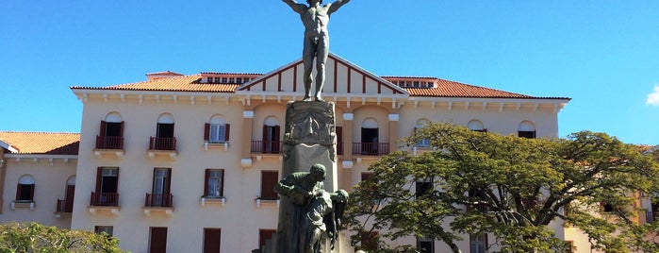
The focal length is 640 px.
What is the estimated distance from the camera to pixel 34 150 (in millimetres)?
36875

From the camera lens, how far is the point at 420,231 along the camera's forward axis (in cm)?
2177

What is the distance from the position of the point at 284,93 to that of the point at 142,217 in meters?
9.77

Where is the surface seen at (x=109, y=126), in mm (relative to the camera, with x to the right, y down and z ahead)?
(-11891, 26, 34500)

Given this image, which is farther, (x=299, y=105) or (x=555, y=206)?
(x=555, y=206)

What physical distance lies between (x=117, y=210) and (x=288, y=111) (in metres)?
23.2

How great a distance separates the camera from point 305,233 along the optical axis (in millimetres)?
10797

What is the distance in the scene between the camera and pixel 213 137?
34625mm

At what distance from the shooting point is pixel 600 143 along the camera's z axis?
23234 millimetres

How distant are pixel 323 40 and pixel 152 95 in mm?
23261

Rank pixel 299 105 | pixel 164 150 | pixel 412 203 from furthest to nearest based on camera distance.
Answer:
1. pixel 164 150
2. pixel 412 203
3. pixel 299 105

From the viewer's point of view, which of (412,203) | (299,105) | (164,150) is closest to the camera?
(299,105)

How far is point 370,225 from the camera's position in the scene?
32938 mm

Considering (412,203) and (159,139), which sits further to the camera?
(159,139)

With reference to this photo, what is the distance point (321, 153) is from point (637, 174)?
15.2 meters

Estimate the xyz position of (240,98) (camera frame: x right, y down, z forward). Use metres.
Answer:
(-4.75, -1.49, 34.19)

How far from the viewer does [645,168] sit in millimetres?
22688

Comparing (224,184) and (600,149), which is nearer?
(600,149)

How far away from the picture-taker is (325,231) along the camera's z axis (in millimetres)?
11062

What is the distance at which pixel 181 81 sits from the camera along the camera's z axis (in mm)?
36969

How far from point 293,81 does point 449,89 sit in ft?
30.0

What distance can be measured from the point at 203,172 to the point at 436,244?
12828mm

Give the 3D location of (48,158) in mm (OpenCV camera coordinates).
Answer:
(-15911, 1789, 36094)
